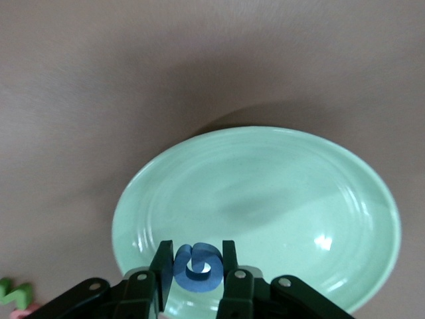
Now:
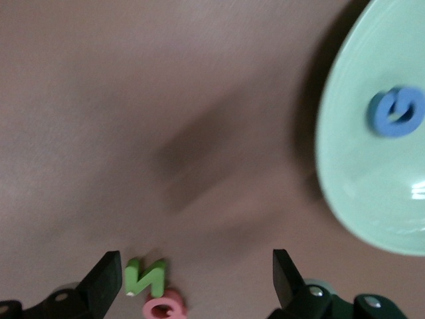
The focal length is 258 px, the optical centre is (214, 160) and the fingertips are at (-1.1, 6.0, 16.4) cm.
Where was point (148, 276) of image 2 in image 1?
[13, 294]
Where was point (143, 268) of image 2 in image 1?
[11, 287]
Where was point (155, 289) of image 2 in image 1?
[18, 304]
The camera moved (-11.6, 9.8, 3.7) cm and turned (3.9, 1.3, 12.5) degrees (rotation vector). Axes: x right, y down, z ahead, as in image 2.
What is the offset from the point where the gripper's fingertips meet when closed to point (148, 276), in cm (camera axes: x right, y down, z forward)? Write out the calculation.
In image 1: (13, 294)
Lens distortion: small
Corrected for the turn = (13, 294) rotated by (-3.9, -1.3, -12.5) degrees = (32, 364)
Shift in x = 32 − 148 = -116 px
Pixels from centre = 32 − 214 = -182 px
Depth = (focal length × move right − pixels from centre × move ahead) ÷ shift = (258 × (-11.6) − (-182) × 3.7) ÷ (-116) = (-2992.8 − (-673.4)) ÷ (-116) = -2319.4 ÷ (-116) = 20.0 cm
Right of the camera = (x − centre x) × depth ÷ focal length = (148 − 214) × 20.0 ÷ 258 = -5.1 cm
Down from the camera = (y − centre y) × depth ÷ focal length = (276 − 160) × 20.0 ÷ 258 = 9.0 cm
Offset = (right, down, depth) − fingertips = (-5.1, 9.0, 20.0) − (-1.1, 6.0, 16.4) = (-4.0, 3.0, 3.6) cm
Between the fingers? no
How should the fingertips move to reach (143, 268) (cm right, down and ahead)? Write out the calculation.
In image 1: (11, 287)
Lens distortion: small
Corrected for the turn = (11, 287) rotated by (-3.9, -1.3, -12.5) degrees = (29, 357)
Shift in x = 29 − 143 = -114 px
Pixels from centre = 29 − 214 = -185 px
Depth = (focal length × move right − pixels from centre × move ahead) ÷ shift = (258 × (-11.6) − (-185) × 3.7) ÷ (-114) = (-2992.8 − (-684.5)) ÷ (-114) = -2308.3 ÷ (-114) = 20.2 cm
Right of the camera = (x − centre x) × depth ÷ focal length = (143 − 214) × 20.2 ÷ 258 = -5.6 cm
Down from the camera = (y − centre y) × depth ÷ focal length = (268 − 160) × 20.2 ÷ 258 = 8.5 cm
Offset = (right, down, depth) − fingertips = (-5.6, 8.5, 20.2) − (-1.1, 6.0, 16.4) = (-4.5, 2.5, 3.8) cm
Between the fingers? no
